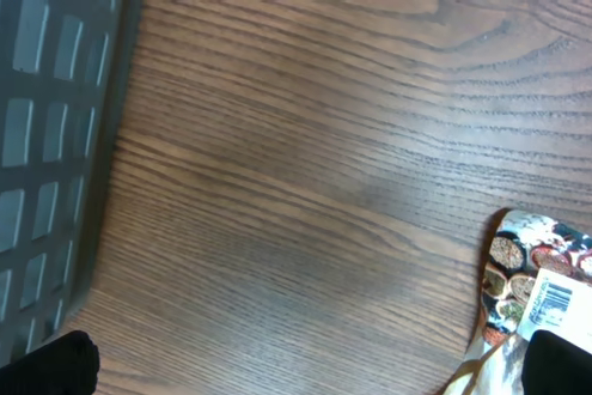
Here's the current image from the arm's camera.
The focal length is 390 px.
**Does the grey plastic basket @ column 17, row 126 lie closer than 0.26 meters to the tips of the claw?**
yep

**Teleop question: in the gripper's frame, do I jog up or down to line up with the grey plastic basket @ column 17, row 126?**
up

